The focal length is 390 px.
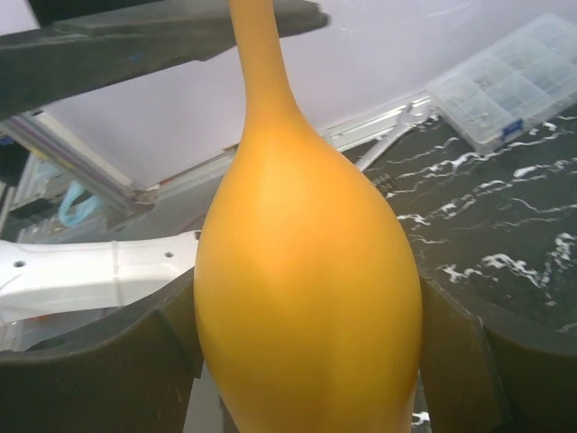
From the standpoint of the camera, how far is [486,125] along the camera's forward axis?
469 mm

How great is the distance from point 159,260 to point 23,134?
373 mm

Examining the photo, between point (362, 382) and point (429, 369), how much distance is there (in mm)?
36

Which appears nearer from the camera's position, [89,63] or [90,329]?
[90,329]

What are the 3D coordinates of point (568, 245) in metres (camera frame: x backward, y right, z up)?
(-0.394, 0.301, -0.031)

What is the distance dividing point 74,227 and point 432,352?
30.68 inches

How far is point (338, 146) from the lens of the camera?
626mm

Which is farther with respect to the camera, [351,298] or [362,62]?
[362,62]

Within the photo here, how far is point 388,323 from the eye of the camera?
0.094 metres

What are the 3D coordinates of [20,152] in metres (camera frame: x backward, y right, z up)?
(-1.157, -0.755, 0.182)

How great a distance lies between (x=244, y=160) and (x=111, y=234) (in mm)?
703

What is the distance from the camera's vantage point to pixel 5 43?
109 mm

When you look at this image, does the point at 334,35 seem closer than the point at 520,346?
No

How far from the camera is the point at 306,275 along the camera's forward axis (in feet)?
0.286

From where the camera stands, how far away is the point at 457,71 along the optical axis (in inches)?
20.96

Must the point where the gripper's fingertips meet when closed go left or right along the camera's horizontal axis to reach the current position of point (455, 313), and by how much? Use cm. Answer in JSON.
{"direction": "right", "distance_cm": 3.3}

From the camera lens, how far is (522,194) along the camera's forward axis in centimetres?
44.5

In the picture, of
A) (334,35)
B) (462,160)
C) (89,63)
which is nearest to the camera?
(89,63)

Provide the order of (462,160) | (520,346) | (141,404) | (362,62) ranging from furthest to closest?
(362,62) > (462,160) > (141,404) > (520,346)

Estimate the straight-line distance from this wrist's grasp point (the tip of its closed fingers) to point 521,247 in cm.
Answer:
36.5

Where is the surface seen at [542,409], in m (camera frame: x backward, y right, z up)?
(-0.059, 0.040, -0.031)

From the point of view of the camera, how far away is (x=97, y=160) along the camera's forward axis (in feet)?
2.233

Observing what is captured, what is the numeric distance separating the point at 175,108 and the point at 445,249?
0.455m

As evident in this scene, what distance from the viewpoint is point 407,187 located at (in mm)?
518

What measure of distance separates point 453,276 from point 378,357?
0.377 meters

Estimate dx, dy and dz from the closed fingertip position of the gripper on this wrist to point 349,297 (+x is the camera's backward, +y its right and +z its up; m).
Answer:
(0.059, 0.005, 0.002)

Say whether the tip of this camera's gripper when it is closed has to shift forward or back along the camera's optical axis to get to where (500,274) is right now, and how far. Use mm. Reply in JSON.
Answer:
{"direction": "forward", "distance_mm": 261}
